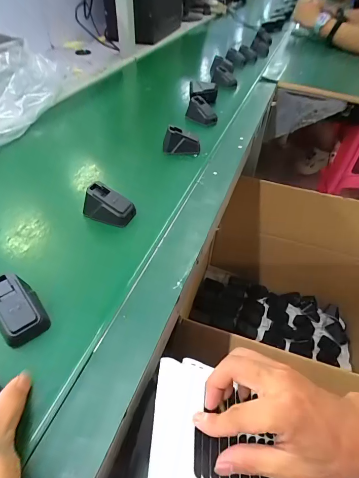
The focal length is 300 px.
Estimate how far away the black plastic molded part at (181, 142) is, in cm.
57.0
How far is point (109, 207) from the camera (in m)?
0.40
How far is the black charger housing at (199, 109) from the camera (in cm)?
69.2
